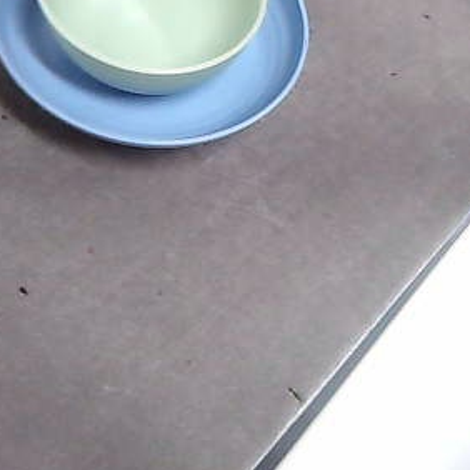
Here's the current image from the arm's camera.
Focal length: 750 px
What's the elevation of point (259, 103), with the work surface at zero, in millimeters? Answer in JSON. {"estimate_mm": 26}
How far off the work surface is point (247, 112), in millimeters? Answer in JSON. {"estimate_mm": 23}
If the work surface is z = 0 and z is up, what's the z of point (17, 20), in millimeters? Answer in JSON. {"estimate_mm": 29}
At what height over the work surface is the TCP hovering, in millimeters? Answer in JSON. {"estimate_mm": 280}
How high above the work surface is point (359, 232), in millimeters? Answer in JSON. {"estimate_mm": 0}
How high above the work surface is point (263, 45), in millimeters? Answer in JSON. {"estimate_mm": 23}
